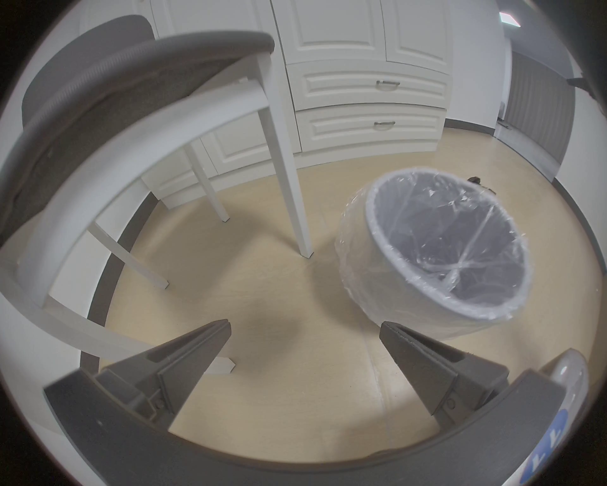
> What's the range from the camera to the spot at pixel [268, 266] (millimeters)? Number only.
438
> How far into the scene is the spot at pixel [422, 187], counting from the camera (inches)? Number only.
8.5
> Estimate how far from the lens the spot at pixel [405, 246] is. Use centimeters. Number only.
25.1
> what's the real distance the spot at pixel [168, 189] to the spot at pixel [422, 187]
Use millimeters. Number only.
1005
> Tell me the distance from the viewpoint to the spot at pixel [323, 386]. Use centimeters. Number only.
24.7
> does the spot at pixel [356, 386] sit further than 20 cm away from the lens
yes
